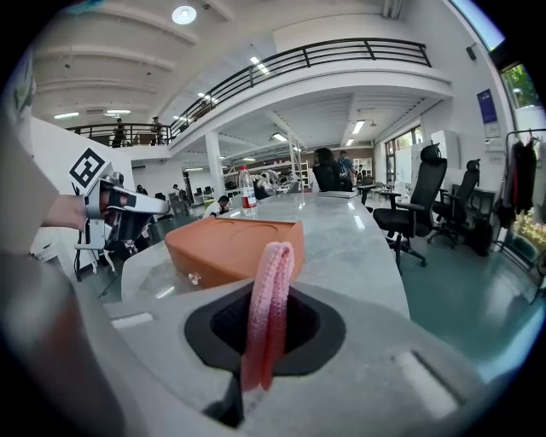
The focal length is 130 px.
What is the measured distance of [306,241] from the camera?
0.998 ft

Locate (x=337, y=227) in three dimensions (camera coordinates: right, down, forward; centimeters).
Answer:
(20.0, 3.5, 35.7)

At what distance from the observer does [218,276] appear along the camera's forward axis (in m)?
0.140

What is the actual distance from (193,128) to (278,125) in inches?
97.18

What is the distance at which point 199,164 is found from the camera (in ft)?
16.633

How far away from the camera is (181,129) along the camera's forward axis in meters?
3.610

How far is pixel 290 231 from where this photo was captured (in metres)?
0.182

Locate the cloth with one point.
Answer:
(268, 308)

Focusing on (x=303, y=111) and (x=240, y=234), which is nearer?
(x=240, y=234)

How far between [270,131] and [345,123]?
8.508 feet

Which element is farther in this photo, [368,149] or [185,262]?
[368,149]

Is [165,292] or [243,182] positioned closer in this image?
[165,292]

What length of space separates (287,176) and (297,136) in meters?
3.173

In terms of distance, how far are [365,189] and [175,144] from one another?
5361 millimetres

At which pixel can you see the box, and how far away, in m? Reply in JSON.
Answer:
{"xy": [231, 242], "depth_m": 0.191}

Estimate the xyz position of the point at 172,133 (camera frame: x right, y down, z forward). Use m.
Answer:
(-3.761, -3.182, 3.784)

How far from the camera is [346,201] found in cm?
63.0

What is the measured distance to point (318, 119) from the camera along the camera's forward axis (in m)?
3.284

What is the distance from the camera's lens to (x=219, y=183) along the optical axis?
3203mm
